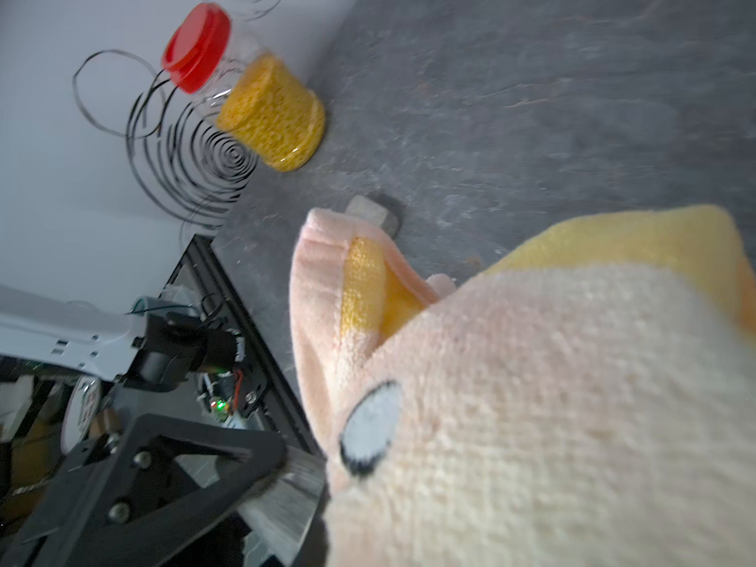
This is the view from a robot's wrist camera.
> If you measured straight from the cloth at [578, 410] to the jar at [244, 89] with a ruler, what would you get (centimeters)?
52.6
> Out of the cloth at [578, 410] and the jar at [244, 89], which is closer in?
cloth
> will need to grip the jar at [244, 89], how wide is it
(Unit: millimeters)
131
